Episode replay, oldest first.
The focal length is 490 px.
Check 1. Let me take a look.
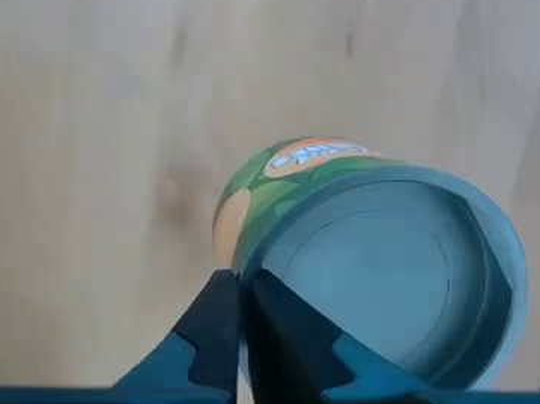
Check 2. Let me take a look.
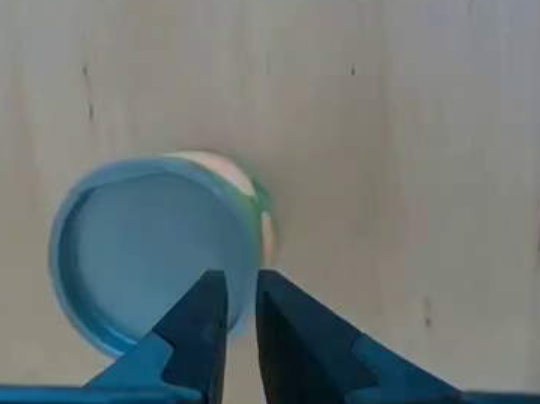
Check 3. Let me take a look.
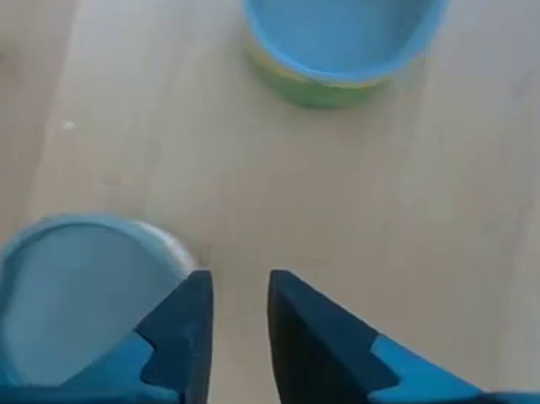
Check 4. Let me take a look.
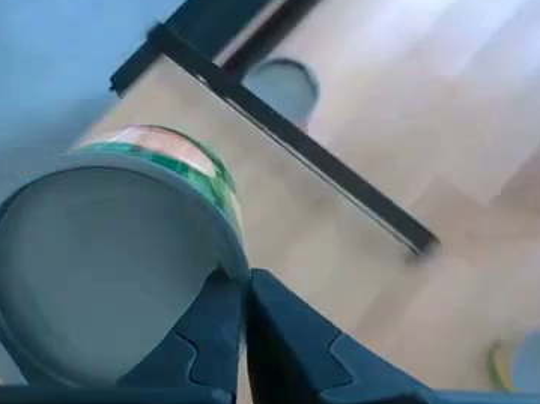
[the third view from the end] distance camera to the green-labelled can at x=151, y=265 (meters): 0.139
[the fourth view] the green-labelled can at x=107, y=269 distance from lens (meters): 0.115
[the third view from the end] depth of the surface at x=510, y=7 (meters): 0.174
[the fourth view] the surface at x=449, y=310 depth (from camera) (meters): 0.426
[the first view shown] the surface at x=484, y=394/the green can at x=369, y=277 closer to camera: surface at x=484, y=394
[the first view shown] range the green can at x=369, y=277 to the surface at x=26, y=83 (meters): 0.224
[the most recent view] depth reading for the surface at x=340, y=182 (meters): 0.266
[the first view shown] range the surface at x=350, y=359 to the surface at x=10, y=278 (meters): 0.268
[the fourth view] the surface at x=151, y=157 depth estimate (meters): 0.103
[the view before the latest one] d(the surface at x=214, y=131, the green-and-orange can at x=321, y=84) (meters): 0.046
